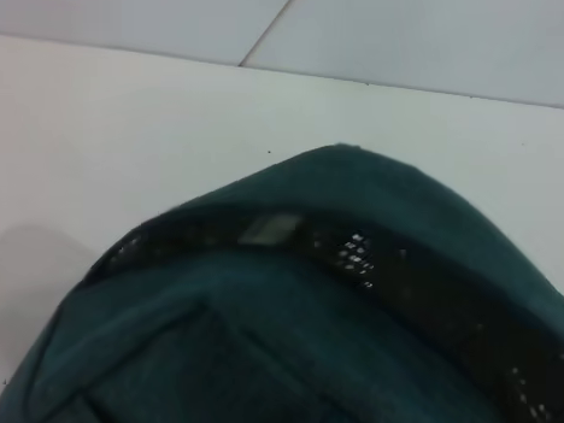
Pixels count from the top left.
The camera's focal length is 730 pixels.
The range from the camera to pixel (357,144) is 52 centimetres.
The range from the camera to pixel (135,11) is 40 centimetres.
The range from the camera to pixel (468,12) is 51 centimetres.
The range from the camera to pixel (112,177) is 38 centimetres.
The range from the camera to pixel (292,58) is 49 centimetres.
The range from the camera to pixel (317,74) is 52 centimetres.
